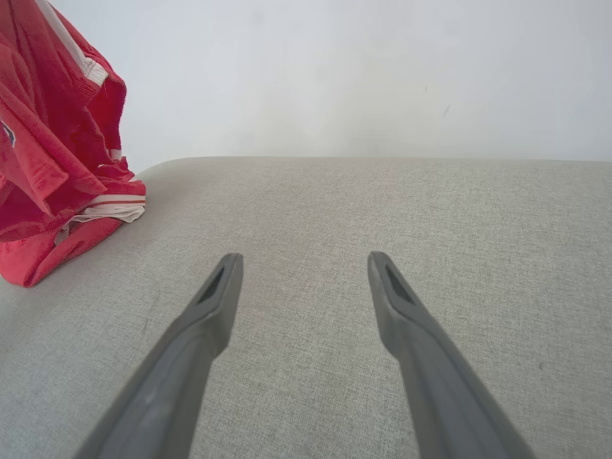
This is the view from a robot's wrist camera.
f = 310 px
> So how far away from us is the spot at [229, 118] in this picture? Reply in plain English.
About 664mm from the camera.
> So how far away from us is the spot at [392, 312] in this picture? Reply in plain English.
About 84mm from the camera.
> So how far away from us is the spot at [556, 356] in this picture? Reply in plain English.
About 162mm from the camera.
> So how far away from us is the spot at [503, 286] in this picture? Reply in plain English.
About 201mm from the camera.
